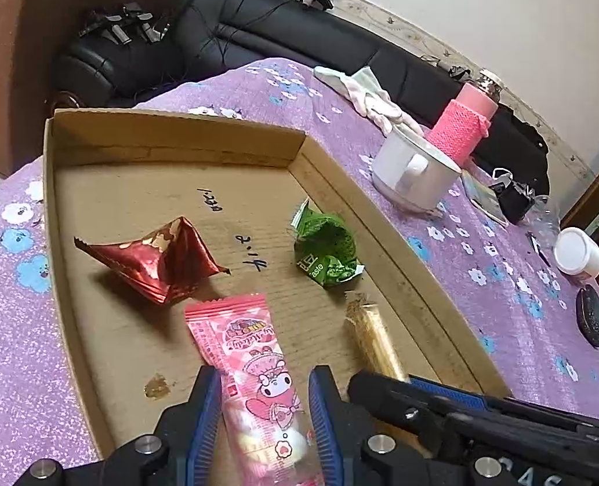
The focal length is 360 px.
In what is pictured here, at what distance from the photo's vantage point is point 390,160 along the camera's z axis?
33.9 centimetres

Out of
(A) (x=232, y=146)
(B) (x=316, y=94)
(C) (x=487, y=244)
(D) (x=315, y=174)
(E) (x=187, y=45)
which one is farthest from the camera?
(E) (x=187, y=45)

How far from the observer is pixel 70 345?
94 mm

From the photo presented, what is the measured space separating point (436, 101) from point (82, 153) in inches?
58.97

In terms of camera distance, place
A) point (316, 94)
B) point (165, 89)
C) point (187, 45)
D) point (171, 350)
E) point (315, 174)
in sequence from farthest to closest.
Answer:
point (187, 45), point (165, 89), point (316, 94), point (315, 174), point (171, 350)

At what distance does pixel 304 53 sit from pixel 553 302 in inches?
51.15

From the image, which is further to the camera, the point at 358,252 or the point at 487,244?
the point at 487,244

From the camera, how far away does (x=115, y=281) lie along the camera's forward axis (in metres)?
0.154

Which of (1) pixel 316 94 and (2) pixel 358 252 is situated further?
(1) pixel 316 94

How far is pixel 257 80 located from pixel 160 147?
28.2 centimetres

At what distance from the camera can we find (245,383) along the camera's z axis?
12.9 centimetres

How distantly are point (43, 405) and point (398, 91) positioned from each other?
1.521 meters

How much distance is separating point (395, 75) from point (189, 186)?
1.371 meters

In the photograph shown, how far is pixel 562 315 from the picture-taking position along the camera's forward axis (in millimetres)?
400

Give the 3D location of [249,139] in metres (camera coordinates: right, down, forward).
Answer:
(-0.038, -0.080, 0.266)

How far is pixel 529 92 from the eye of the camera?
141.3 centimetres

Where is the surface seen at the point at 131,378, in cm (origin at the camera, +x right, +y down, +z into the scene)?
(-6.9, 5.5, 12.7)

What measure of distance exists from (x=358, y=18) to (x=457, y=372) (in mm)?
1668

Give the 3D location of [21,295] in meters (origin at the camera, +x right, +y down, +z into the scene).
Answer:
(-0.127, 0.021, 0.126)

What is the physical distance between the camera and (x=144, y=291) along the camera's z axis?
0.129m

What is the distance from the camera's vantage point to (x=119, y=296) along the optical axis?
0.492 ft

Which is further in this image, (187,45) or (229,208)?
(187,45)

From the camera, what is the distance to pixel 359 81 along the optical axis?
23.35 inches
